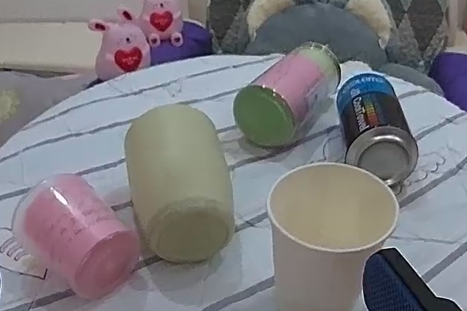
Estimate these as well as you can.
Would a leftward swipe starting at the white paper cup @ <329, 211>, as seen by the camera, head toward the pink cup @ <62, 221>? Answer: yes
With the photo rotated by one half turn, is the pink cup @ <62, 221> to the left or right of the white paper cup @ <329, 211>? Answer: right
